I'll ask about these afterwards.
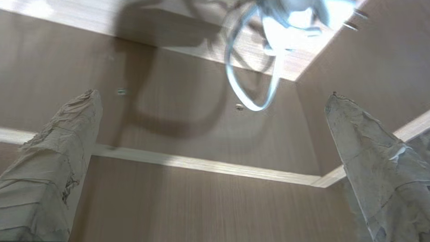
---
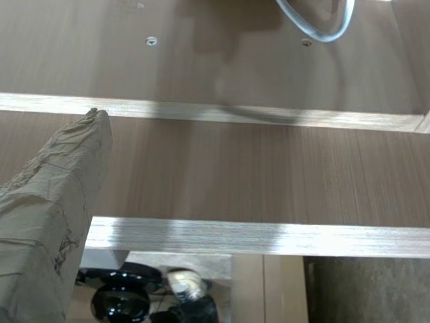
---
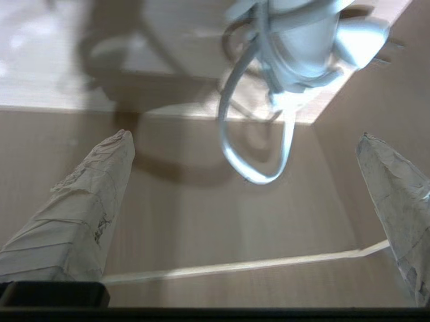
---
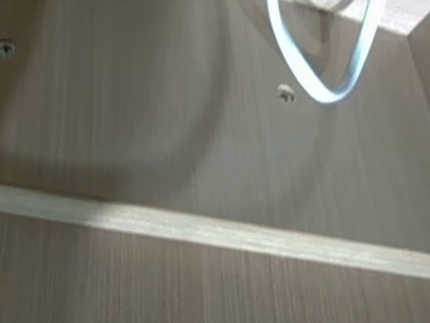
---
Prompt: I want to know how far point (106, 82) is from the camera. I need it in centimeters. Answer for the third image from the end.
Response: About 28.0 cm.

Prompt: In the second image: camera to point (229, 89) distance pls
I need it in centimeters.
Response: About 28.0 cm.

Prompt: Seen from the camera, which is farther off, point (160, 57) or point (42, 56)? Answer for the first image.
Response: Point (160, 57).

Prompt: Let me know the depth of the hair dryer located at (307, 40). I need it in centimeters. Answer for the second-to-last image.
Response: About 13.7 cm.

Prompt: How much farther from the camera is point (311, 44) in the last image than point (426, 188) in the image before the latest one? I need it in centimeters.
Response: 20.8 cm.

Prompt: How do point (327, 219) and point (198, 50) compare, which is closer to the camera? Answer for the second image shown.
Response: Point (327, 219).

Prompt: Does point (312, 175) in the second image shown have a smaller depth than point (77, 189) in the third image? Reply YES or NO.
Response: NO.

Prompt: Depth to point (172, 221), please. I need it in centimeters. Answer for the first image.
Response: About 20.8 cm.

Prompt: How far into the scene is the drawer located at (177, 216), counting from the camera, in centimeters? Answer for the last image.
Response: About 22.8 cm.

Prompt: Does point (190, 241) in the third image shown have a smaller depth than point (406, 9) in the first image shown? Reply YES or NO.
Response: YES.

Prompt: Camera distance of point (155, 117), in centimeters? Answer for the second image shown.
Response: About 27.3 cm.

